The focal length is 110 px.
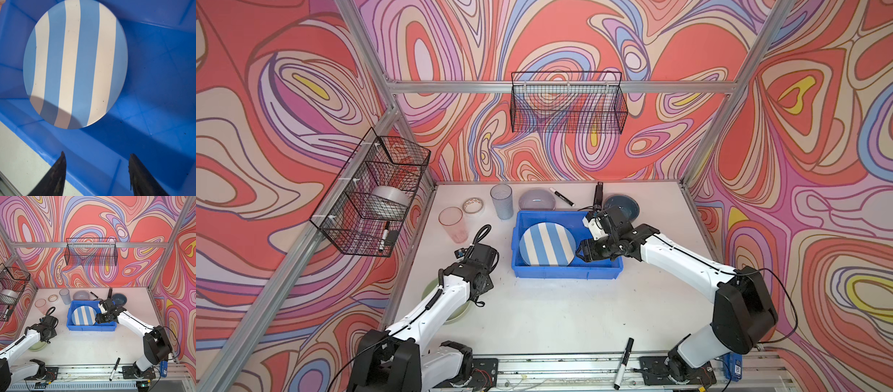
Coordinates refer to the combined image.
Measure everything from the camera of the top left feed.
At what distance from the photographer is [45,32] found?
0.667ft

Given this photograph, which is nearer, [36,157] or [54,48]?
[54,48]

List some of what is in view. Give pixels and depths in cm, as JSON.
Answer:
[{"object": "blue-white striped plate", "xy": [74, 64], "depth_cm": 18.6}]

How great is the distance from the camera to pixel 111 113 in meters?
0.204

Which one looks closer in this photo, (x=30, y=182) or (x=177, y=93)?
(x=177, y=93)

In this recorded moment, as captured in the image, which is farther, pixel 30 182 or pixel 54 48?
pixel 30 182

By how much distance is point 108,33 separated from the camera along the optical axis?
16.4 centimetres

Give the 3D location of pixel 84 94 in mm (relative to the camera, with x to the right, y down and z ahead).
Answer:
(-22, -6, 180)

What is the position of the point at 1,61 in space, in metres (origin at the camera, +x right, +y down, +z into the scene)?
(-0.171, -0.061, 0.193)

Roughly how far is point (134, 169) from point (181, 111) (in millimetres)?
133

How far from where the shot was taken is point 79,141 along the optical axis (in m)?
0.186

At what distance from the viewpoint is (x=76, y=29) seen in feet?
0.602

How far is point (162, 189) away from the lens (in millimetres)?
61

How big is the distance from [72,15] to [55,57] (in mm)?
72

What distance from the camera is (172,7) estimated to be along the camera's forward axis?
13.9 centimetres

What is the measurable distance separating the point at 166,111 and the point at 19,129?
221mm

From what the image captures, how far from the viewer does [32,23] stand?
213mm

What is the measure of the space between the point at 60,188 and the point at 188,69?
20.9 centimetres
